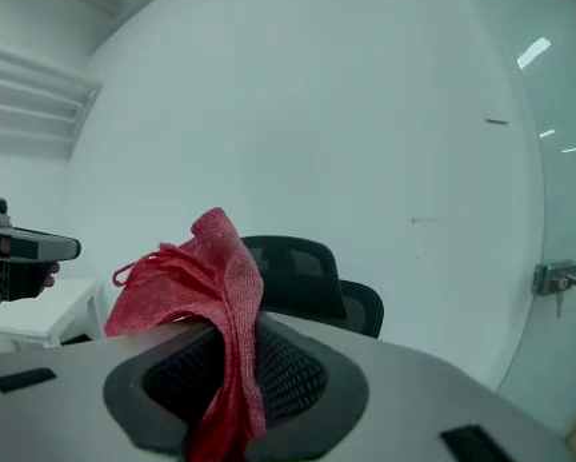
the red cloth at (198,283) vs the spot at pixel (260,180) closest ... the red cloth at (198,283)
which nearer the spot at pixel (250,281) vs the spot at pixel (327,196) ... the spot at pixel (250,281)
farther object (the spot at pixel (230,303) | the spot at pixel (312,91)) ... the spot at pixel (312,91)
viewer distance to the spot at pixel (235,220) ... 25.6 inches
